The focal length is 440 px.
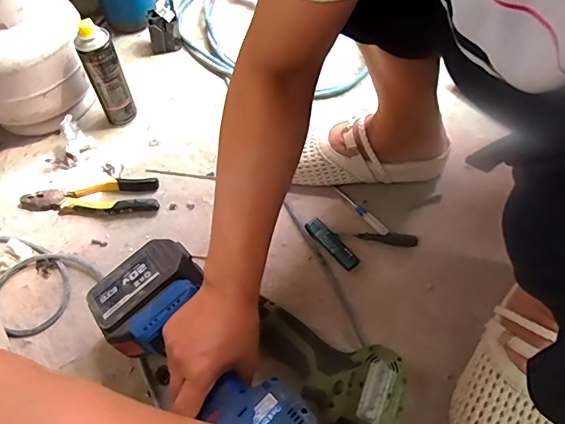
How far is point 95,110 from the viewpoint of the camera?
0.732 m

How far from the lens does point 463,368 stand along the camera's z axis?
1.683 feet

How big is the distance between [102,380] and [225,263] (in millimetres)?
225

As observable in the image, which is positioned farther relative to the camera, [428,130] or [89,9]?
[89,9]

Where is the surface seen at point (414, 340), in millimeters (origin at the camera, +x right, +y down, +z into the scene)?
(147, 146, 529)

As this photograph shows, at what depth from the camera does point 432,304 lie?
557 millimetres

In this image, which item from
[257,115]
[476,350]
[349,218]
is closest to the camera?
[257,115]

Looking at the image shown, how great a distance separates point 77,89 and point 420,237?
0.551 meters

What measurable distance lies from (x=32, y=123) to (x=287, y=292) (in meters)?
0.471

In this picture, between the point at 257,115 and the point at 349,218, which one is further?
the point at 349,218

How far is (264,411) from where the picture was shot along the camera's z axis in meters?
0.362

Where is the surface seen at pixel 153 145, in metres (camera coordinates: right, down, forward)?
(-0.204, -0.105, 0.680)

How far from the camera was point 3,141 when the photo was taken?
672 mm

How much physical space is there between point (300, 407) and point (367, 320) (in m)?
0.200

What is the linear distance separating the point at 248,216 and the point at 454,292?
0.984ft

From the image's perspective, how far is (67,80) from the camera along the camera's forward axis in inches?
25.00

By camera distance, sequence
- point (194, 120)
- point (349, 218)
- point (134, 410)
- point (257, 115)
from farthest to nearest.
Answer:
point (194, 120) > point (349, 218) > point (257, 115) > point (134, 410)

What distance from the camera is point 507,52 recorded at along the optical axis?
24.8 centimetres

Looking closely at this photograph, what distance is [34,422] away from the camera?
19.6 cm

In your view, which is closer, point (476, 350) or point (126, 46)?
point (476, 350)

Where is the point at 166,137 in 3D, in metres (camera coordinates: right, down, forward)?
(-0.186, -0.119, 0.691)

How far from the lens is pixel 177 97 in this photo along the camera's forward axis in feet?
2.443

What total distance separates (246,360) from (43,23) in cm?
54.0
